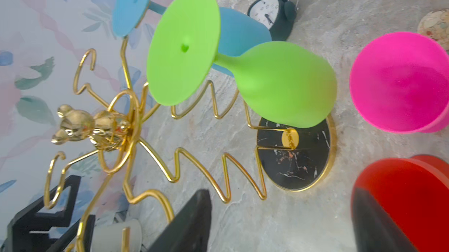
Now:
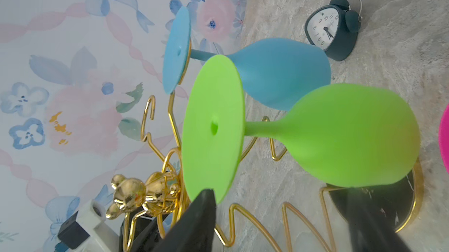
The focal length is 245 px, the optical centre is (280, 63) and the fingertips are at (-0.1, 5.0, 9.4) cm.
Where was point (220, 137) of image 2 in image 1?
[191, 54]
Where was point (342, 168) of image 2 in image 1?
[281, 101]
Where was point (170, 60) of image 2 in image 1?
[123, 8]
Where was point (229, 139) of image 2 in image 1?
[202, 56]
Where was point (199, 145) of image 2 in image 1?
[168, 61]
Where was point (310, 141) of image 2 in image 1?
[258, 75]
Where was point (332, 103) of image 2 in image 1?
[276, 51]
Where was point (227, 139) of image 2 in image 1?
[199, 56]
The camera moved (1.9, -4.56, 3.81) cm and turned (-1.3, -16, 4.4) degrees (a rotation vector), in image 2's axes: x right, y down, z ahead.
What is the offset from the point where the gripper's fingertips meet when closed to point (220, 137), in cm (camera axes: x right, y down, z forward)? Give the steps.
Same point in image 1: (191, 54)
Lens distortion: small
Corrected for the turn = (191, 54) rotated by (1.3, 16, -4.4) degrees = (262, 53)
Disparity in y = 53 − 137 = -84 px
Pixels from centre = 53 − 63 = -10 px
Depth = (focal length × move down − pixels from centre × move ahead) / disparity = (245 × (-4.56) − (-10) × 3.81) / (-84) = (-1117.2 − (-38.1)) / (-84) = -1079.1 / (-84) = 12.8 cm
Right of the camera ≈ -3.2 cm
Down from the camera ≈ 3.7 cm
Offset = (right, down, depth) − fingertips = (-3.2, 3.7, 12.8) − (-0.1, 5.0, 9.4) = (-3.1, -1.3, 3.4) cm
Between the fingers? no
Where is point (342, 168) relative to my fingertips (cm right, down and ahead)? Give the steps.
Same point in image 1: (281, 101)
Lens distortion: small
Corrected for the turn = (281, 101) rotated by (1.3, 16, -4.4) degrees = (354, 94)
Disparity in y = 94 − 168 = -74 px
Pixels from centre = 94 − 63 = 31 px
Depth = (focal length × move down − pixels from centre × move ahead) / disparity = (245 × (-4.56) − 31 × 3.81) / (-74) = (-1117.2 − 118.11) / (-74) = -1235.31 / (-74) = 16.7 cm
Right of the camera ≈ 4.3 cm
Down from the camera ≈ 6.8 cm
Offset = (right, down, depth) − fingertips = (4.3, 6.8, 16.7) − (-0.1, 5.0, 9.4) = (4.4, 1.8, 7.3) cm
Between the fingers? no
